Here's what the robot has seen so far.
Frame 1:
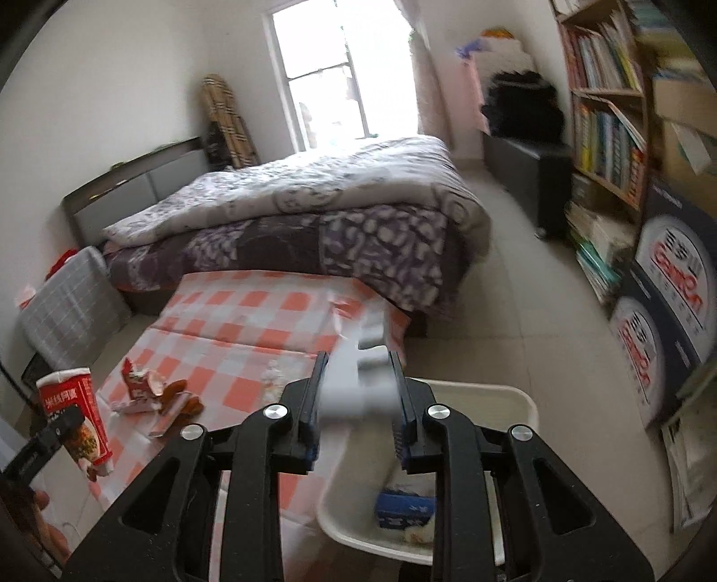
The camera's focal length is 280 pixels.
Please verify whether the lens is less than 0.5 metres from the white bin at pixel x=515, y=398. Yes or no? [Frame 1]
Yes
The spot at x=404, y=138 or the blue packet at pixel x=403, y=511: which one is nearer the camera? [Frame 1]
I'd say the blue packet at pixel x=403, y=511.
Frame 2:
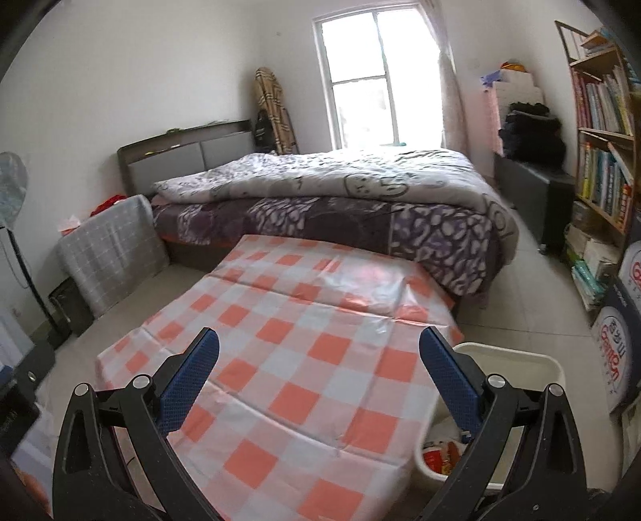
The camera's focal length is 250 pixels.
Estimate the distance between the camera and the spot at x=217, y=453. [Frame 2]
Somewhere near 0.232 metres.
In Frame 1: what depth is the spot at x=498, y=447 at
The spot at x=498, y=447 sits about 0.065 metres away.
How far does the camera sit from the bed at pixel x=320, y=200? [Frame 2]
It's 0.792 metres away.
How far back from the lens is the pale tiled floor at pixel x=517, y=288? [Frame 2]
It's about 0.745 metres away.
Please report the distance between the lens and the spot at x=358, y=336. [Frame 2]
The depth is 0.394 metres.
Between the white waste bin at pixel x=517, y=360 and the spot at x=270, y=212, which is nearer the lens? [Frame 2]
The white waste bin at pixel x=517, y=360 is closer.
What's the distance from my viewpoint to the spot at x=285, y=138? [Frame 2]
It's 2.597 metres away.
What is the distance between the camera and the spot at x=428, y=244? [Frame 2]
About 0.575 metres from the camera.
